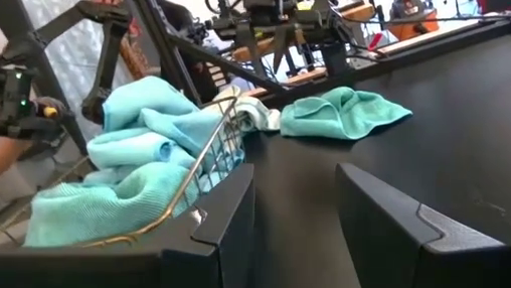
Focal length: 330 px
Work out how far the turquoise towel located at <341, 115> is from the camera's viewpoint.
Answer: 54.6 cm
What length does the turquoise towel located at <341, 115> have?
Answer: 21.3 cm
